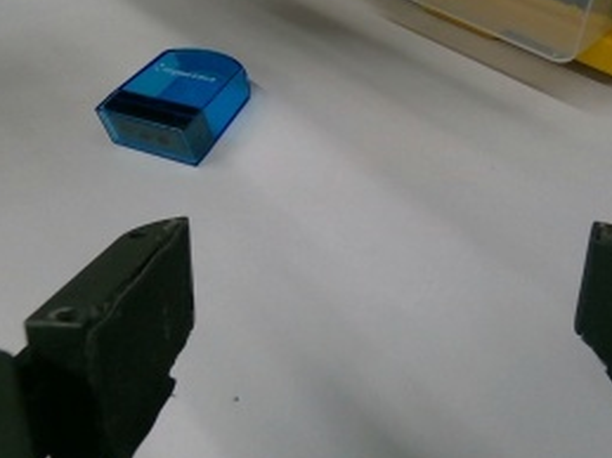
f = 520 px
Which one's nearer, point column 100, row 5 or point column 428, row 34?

point column 428, row 34

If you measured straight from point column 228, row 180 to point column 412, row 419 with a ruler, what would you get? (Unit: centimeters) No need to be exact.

13

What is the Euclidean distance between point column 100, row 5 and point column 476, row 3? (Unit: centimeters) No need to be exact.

25

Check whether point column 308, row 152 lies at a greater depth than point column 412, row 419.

yes

